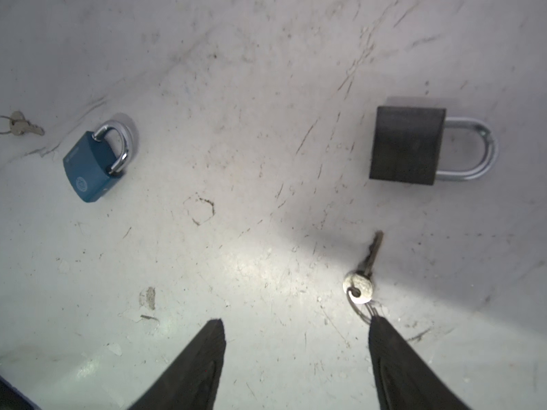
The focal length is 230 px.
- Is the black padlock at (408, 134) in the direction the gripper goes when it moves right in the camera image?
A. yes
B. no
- A. yes
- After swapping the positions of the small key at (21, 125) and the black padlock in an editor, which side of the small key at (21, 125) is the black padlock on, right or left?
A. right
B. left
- B. left
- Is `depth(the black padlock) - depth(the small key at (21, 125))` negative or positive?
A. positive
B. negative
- B. negative
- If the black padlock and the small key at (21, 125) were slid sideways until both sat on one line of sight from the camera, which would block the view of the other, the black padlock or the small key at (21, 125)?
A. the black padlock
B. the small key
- A. the black padlock
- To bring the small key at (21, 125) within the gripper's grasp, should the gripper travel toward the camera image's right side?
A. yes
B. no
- B. no
